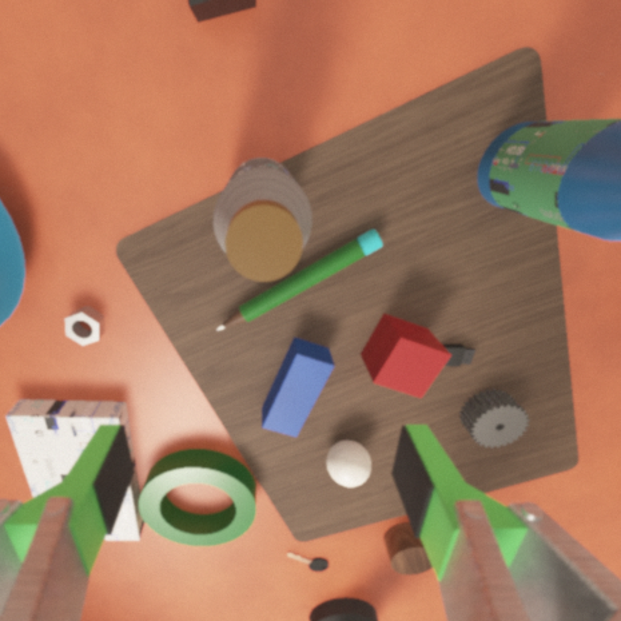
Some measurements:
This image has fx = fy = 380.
> What is the separation between the fingertips and the ball? Use inches. Number only.
8.8
> Quick one: gripper-relative move to the spot at pixel (311, 517), all three components? Use inches.
right 2.2, then down 10.9, then forward 6.7
> Which is nearer the fingertip pads, the plug or the marker?
marker
> How far must you still advance to be level with the nut? Use inches. Number only.
6.6
> Operator question: how far should I jog the arm left/right and up/down to center on the spot at pixel (11, 27)? Use inches.
left 5.8, then up 6.1
> Given the gripper's current pointing direction, how far ahead of the fingertips is the bottle seen at (589, 174)? Use inches. Number only.
3.3
